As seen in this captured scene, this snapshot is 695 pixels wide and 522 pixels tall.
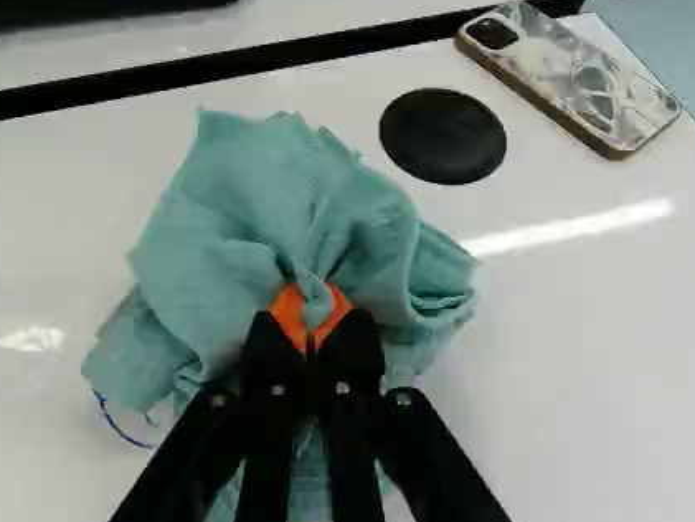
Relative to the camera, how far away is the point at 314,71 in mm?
303

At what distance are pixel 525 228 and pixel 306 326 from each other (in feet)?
0.599

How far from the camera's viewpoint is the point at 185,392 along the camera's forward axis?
0.505ft

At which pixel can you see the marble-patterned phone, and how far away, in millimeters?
(573, 83), 303 millimeters

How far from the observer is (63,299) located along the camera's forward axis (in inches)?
8.47

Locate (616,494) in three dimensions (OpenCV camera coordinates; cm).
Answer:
(12.6, 10.9, 20.4)

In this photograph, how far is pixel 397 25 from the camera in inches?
12.92

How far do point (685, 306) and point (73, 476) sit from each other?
34.1cm

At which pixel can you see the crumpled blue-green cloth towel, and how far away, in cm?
(261, 208), 14.8 cm

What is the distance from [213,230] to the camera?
148 millimetres

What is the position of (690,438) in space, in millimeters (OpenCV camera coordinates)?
(171, 88, 218)

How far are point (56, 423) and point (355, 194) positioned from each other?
189mm

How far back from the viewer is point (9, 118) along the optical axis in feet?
0.893

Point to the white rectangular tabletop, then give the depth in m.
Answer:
(573,384), 0.224 m

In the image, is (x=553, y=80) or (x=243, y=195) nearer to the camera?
(x=243, y=195)

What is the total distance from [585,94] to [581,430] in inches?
9.09

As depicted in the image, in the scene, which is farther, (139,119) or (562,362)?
(139,119)

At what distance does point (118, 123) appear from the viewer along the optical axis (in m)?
0.269

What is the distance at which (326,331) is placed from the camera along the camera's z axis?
136 millimetres

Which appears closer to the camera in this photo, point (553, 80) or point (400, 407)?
point (400, 407)
